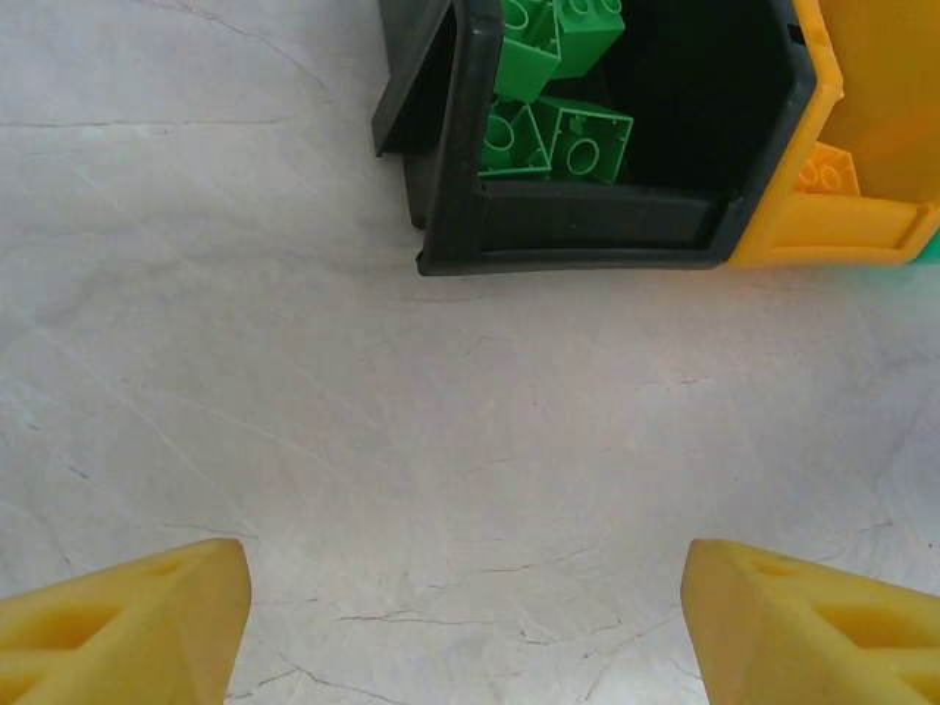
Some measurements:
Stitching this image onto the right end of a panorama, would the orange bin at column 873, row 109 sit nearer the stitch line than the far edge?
No.
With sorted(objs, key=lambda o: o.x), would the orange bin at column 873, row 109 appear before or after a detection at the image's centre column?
After.
